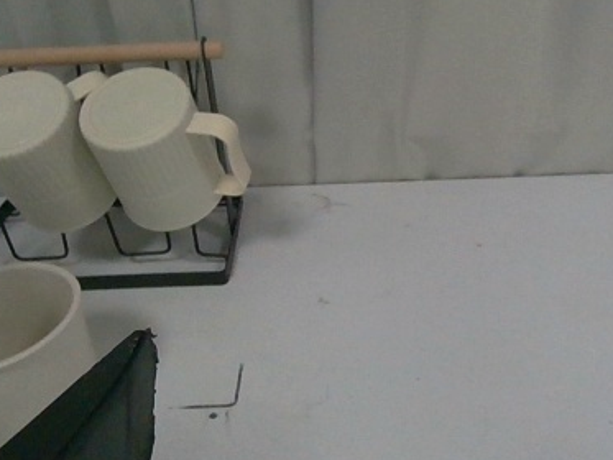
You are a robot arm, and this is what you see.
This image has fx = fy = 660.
### Which way should the end effector shift to line up with the small white mug at pixel (2, 339), left or right?
Left.

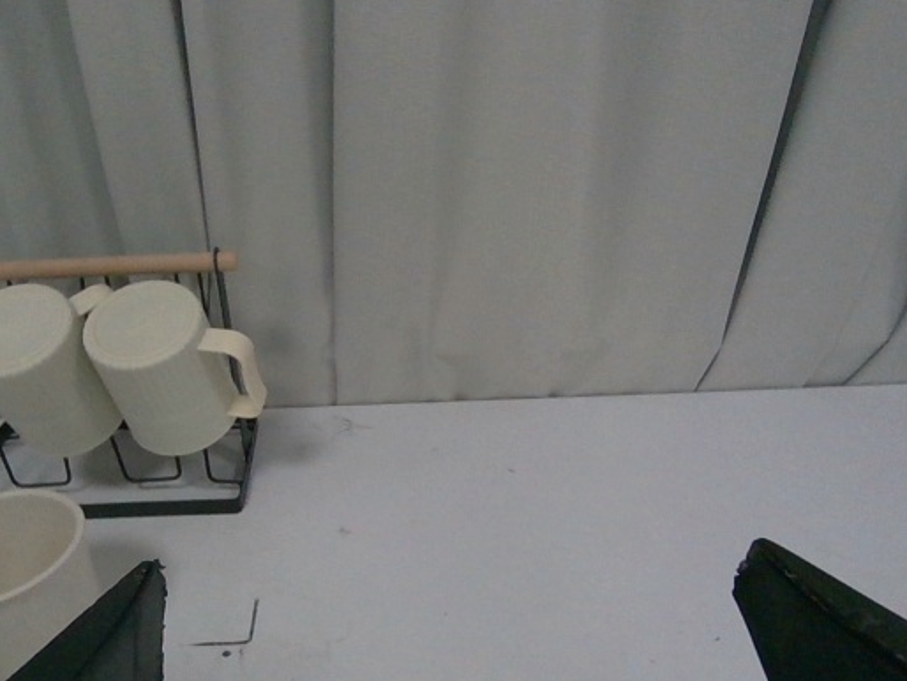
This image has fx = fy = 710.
### Which way should the end effector shift to line up with the small white mug at pixel (18, 341), left or right?
Left.

